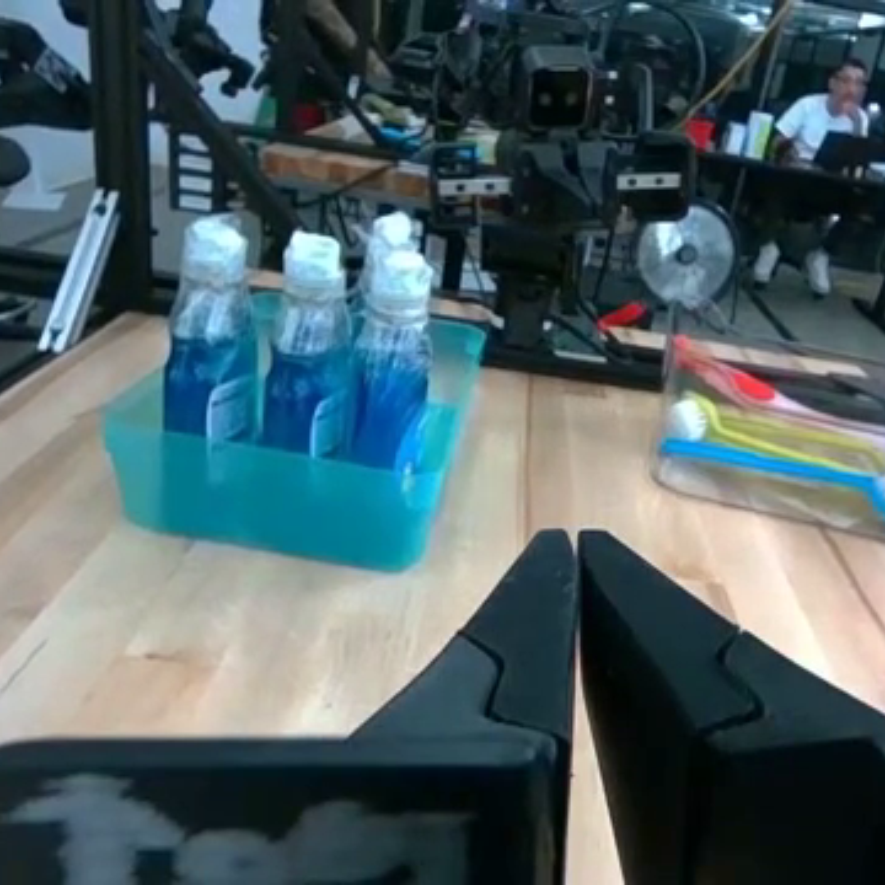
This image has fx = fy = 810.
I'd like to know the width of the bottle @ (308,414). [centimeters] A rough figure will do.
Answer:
Something like 4 cm.
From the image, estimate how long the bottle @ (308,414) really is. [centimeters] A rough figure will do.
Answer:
11 cm.
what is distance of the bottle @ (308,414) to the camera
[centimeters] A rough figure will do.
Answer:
Looks like 41 cm.
